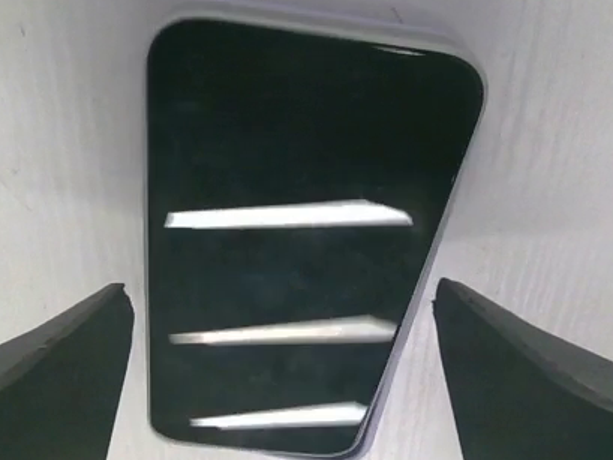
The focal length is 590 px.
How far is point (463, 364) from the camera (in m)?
0.127
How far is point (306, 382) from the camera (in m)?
0.179
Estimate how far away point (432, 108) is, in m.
0.127
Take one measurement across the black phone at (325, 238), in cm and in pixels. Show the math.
Physical size ≈ 7.4 cm
Edge pixels: (147, 217), (434, 251)
Size in pixels = √((434 - 147)² + (251 - 217)²) = 289 px
